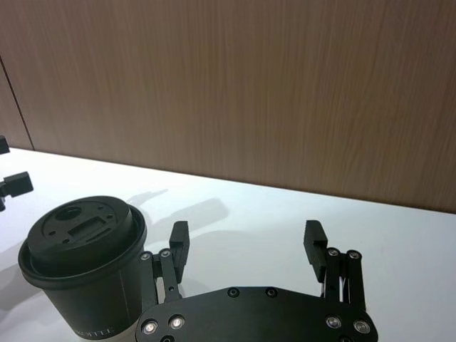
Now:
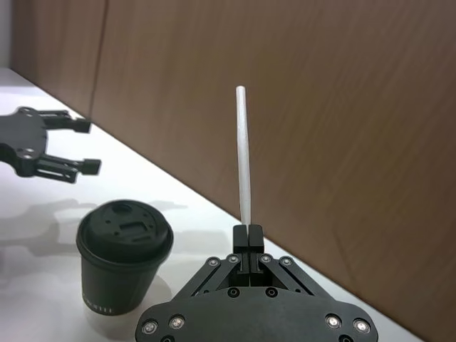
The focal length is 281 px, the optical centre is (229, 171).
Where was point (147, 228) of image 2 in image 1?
[105, 220]
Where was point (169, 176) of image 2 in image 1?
[139, 168]
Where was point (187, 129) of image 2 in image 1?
[133, 111]
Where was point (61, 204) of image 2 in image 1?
hidden
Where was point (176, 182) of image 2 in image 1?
[148, 172]
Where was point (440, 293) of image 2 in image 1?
out of view
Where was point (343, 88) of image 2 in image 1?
out of view
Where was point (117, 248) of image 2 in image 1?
[71, 257]
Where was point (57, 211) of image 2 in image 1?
hidden
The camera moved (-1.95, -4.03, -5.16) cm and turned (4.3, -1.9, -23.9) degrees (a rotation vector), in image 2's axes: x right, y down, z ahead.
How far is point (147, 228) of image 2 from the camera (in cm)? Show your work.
In image 1: (105, 220)
Lens distortion: small
Corrected for the turn = (105, 220) rotated by (-4.3, 1.9, 23.9) degrees = (101, 188)
Disparity in x = 101 - 147 = -46 px
Pixels from centre = 101 - 229 = -128 px
Depth = (focal length · move right - pixels from centre · move ahead) / disparity = (281 · (-1.95) - (-128) · (-5.16)) / (-46) = (-547.95 - 660.48) / (-46) = -1208.43 / (-46) = 26.3 cm
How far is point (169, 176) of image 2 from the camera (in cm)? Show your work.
In image 1: (139, 168)
Lens distortion: small
Corrected for the turn = (139, 168) rotated by (-4.3, 1.9, 23.9) degrees = (154, 155)
Disparity in y = 155 - 176 = -21 px
Pixels from centre = 155 - 171 = -16 px
Depth = (focal length · move down - pixels from centre · move ahead) / disparity = (281 · (-4.03) - (-16) · (-5.16)) / (-21) = (-1132.43 - 82.56) / (-21) = -1214.99 / (-21) = 57.9 cm
